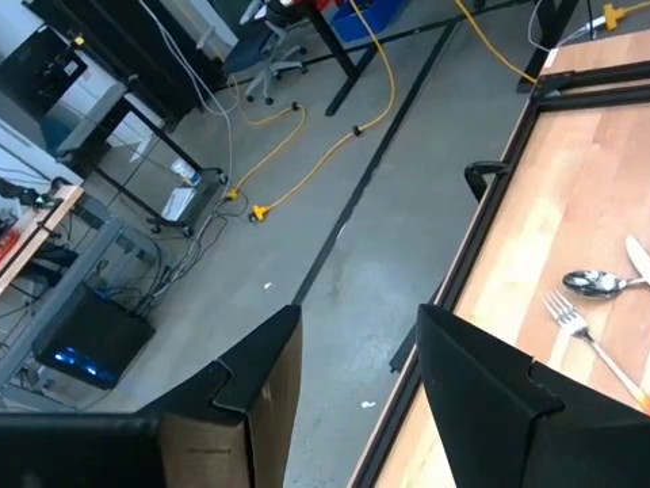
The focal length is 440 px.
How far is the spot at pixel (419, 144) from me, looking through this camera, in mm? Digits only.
2342
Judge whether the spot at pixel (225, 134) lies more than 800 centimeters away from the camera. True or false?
False
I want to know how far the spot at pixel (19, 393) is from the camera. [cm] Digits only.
250.3
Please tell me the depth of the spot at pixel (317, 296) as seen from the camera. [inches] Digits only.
82.5
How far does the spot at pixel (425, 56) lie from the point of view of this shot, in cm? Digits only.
283.6
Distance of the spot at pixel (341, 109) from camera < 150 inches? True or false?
True
